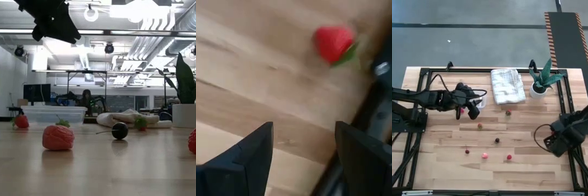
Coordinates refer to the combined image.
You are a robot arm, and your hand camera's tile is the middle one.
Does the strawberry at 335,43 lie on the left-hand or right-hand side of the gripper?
right
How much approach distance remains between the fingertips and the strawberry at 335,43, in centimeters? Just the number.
6.2
